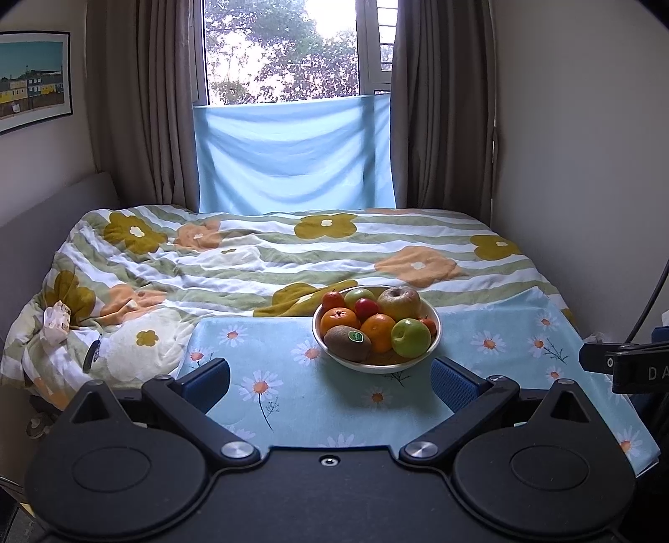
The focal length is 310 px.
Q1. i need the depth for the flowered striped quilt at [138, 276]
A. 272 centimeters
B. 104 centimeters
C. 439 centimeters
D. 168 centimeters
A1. B. 104 centimeters

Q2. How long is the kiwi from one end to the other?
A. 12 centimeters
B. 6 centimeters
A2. B. 6 centimeters

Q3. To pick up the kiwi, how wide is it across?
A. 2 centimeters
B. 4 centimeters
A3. B. 4 centimeters

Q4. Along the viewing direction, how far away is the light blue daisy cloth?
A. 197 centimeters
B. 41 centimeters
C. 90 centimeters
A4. B. 41 centimeters

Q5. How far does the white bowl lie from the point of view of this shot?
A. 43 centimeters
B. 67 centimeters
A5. A. 43 centimeters

